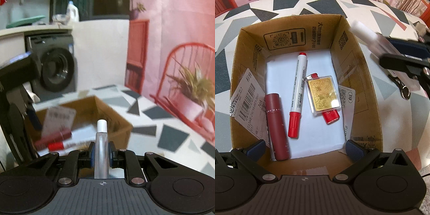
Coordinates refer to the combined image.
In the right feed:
(1) Let me know the depth of the red-capped marker at column 297, row 92. Tell me briefly.
Solution: It's 19.3 cm away.
(2) How wide is the red-capped marker at column 297, row 92, for grasping purposes? Tell me briefly.
Solution: Approximately 1.6 cm.
